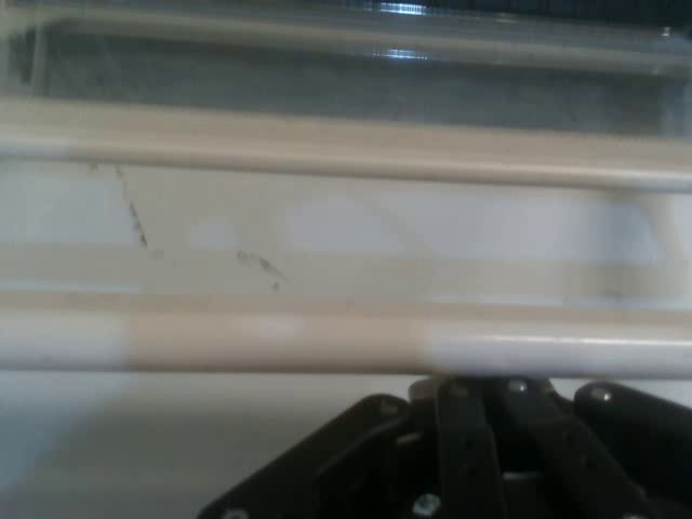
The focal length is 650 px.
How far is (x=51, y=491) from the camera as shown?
28.5 centimetres

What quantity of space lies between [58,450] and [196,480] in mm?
62

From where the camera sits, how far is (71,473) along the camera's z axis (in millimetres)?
289

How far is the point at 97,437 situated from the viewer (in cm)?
29.5

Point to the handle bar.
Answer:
(324, 334)

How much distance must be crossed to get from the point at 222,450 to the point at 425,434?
0.632ft

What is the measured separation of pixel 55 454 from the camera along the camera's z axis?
290mm

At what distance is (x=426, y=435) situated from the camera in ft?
0.420

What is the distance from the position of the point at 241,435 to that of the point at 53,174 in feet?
0.564

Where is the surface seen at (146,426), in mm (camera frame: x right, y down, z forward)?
(-91, 76, 299)

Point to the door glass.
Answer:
(324,234)

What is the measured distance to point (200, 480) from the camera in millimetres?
294

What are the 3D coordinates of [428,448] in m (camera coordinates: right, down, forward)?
(0.016, 0.037, 0.128)

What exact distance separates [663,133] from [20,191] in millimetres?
373

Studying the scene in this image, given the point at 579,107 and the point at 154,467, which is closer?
the point at 154,467

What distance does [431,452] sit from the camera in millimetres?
128

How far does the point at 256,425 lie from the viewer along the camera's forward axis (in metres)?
0.304
